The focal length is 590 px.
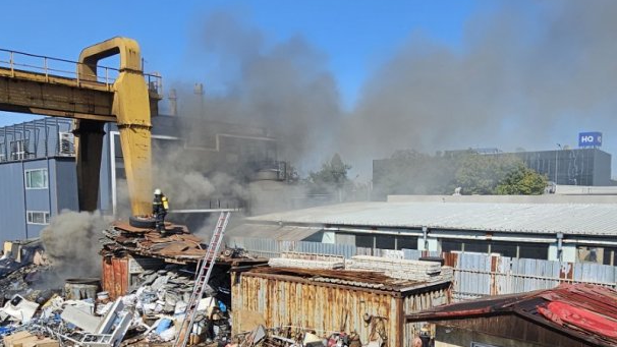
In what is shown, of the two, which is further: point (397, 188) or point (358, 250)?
point (397, 188)

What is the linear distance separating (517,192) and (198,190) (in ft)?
93.1

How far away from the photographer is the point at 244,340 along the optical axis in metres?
14.3

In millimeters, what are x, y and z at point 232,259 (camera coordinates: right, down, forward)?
(-2066, 2385, 15881)

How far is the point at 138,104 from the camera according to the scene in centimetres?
1996

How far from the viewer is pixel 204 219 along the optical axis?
2732 cm

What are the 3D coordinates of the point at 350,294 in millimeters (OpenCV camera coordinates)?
(926, 2695, 12823)

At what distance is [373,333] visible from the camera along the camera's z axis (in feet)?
40.2

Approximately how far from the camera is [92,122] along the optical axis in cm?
2120

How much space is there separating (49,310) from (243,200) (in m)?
14.6

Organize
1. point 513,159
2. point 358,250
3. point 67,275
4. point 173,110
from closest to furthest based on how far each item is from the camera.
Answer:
1. point 358,250
2. point 67,275
3. point 173,110
4. point 513,159

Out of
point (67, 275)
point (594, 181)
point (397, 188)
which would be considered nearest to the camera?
point (67, 275)

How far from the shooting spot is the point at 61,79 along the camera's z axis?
61.9ft

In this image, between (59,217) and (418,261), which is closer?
(418,261)

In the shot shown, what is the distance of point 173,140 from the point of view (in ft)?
95.3

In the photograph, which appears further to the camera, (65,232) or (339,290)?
(65,232)

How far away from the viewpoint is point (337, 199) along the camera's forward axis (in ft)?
131

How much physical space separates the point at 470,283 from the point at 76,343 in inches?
399

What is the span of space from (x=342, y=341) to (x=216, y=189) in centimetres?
1747

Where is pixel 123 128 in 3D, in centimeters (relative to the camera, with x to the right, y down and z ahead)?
(-618, -142, 2006)

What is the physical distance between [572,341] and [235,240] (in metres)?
16.1

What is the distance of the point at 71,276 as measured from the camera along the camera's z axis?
22.8 meters

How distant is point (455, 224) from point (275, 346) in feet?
23.8
